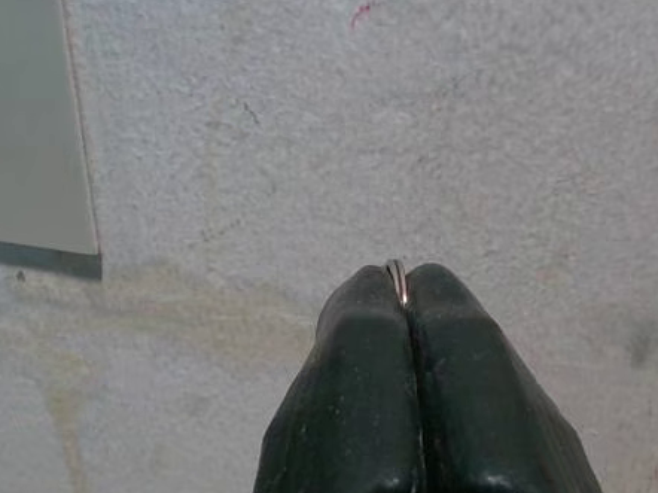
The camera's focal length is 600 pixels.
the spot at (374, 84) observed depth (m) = 0.16
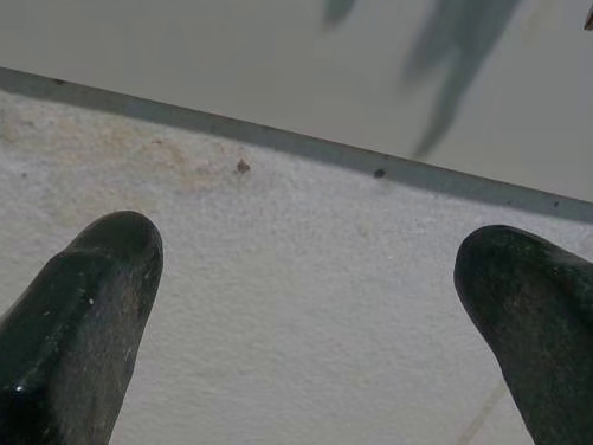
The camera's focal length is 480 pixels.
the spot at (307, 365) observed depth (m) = 0.25
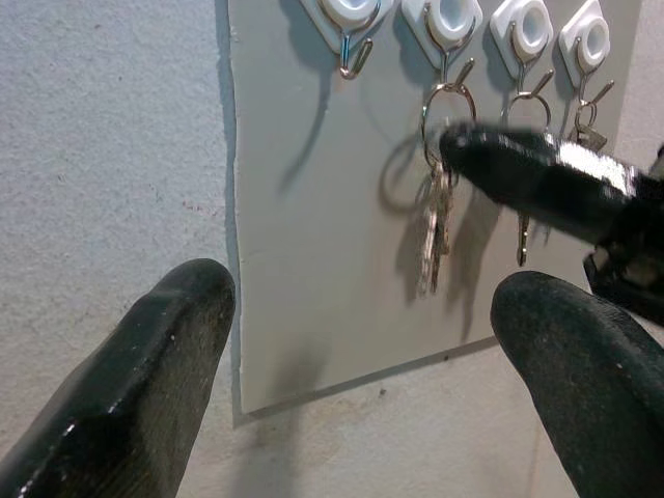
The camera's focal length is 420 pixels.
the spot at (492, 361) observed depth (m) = 0.32
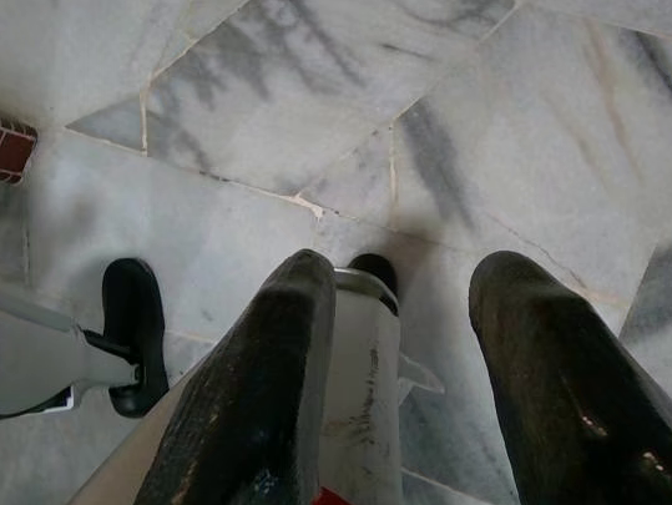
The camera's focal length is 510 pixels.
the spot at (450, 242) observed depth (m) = 0.62
